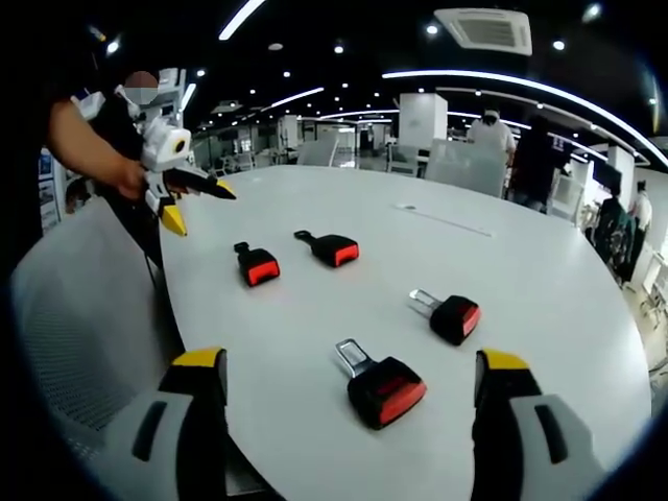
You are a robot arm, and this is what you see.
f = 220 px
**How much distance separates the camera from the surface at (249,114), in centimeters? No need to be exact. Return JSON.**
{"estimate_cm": 535}

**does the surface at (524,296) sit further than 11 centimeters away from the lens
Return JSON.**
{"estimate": true}

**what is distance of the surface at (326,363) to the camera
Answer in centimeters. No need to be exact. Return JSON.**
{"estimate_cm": 19}

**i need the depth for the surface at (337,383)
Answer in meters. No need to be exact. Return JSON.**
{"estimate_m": 0.17}

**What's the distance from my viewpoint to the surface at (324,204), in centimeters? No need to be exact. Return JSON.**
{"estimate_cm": 64}

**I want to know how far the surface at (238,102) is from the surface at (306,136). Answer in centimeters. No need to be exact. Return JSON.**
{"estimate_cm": 241}

